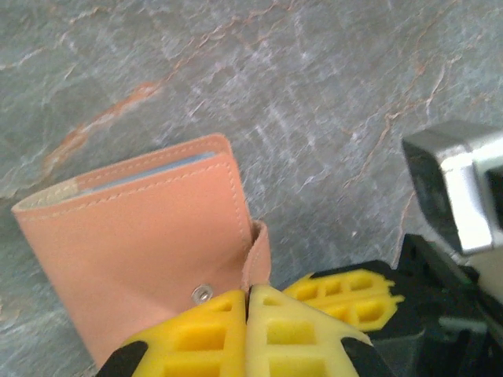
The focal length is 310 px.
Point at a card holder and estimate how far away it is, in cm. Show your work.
Pixel: (149, 235)
Edges: (54, 286), (243, 192)
Span in pixels = √((243 - 54)² + (286 - 192)²) = 211 px
Physical span ≈ 7.1 cm
Depth = focal length · physical span / span in pixels = 310 · 7.1 / 211 = 10.4 cm
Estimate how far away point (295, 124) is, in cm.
16.8
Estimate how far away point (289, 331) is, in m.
0.071
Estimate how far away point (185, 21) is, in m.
0.130
